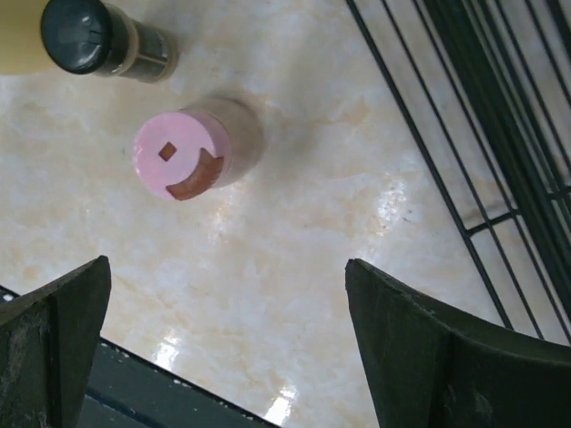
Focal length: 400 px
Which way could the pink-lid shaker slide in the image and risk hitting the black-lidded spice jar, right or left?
Left.
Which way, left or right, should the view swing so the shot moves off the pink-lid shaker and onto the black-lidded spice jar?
Left.
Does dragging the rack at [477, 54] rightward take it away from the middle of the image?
Yes.
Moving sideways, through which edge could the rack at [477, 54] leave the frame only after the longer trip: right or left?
Left.
